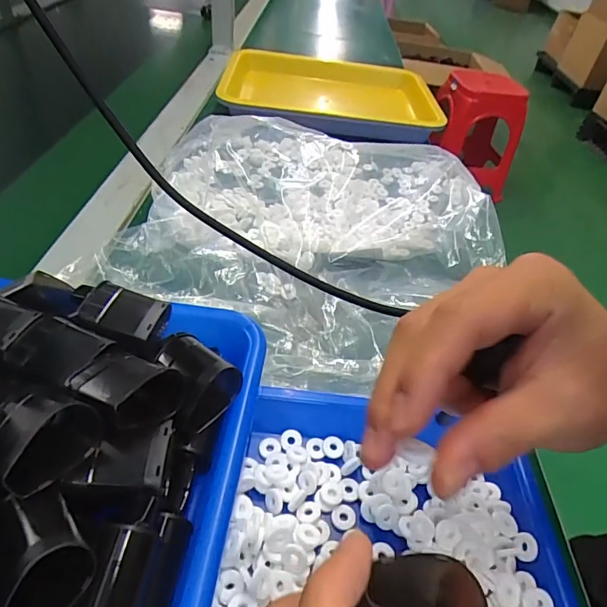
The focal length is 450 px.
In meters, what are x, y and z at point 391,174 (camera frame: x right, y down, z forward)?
(0.113, -0.165, 0.579)

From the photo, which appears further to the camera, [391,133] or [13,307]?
[391,133]

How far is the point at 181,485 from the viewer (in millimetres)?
209

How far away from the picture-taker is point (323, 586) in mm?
122

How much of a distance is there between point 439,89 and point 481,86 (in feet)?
1.125

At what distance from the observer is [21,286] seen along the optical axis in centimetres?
25.0

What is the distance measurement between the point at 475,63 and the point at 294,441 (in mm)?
2793

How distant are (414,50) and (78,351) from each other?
283.4 cm

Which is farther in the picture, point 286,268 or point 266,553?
point 286,268

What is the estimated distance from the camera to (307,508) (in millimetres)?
255

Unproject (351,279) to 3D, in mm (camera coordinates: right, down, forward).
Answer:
(41, -21, 384)

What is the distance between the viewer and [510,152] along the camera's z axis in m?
2.187

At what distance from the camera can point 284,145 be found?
0.567m

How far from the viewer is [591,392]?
0.157 metres

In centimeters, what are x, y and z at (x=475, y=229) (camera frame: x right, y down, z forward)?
(15.8, -6.8, 41.4)

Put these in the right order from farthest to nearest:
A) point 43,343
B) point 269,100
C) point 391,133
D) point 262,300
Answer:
point 269,100 > point 391,133 > point 262,300 > point 43,343

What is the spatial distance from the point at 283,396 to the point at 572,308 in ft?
0.569

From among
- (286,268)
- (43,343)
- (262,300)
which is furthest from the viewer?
(262,300)

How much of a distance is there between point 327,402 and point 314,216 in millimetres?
248

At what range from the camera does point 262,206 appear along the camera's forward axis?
0.472 metres

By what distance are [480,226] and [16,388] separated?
37.6 cm

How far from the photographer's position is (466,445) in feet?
0.485

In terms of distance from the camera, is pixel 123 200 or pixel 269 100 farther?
pixel 269 100
